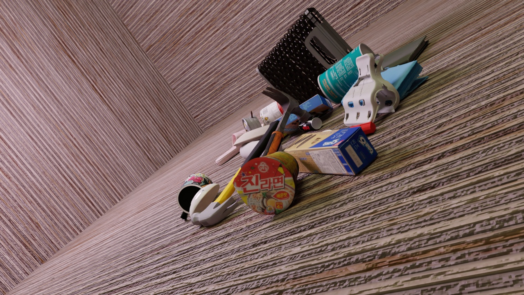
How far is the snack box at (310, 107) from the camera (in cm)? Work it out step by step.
Edge pixels: (284, 132), (331, 103)
Physical size ≈ 15.5 cm
Size in pixels = √((331 − 284)² + (132 − 103)²) = 55 px
Focal length ≈ 380 px
Depth = focal length × physical size / size in pixels = 380 × 15.5 / 55 = 107.1 cm
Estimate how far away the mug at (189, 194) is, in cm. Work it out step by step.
Edge pixels: (209, 177), (181, 218)
Physical size ≈ 13.2 cm
Size in pixels = √((209 − 181)² + (218 − 177)²) = 50 px
Depth = focal length × physical size / size in pixels = 380 × 13.2 / 50 = 100.3 cm
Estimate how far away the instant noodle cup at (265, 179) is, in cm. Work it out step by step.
Edge pixels: (233, 183), (295, 183)
Physical size ≈ 11.1 cm
Size in pixels = 295 − 233 = 62 px
Depth = focal length × physical size / size in pixels = 380 × 11.1 / 62 = 68.0 cm
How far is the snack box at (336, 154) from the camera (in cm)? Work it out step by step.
Edge pixels: (284, 151), (370, 142)
Physical size ≈ 15.1 cm
Size in pixels = √((370 − 284)² + (151 − 142)²) = 86 px
Depth = focal length × physical size / size in pixels = 380 × 15.1 / 86 = 66.7 cm
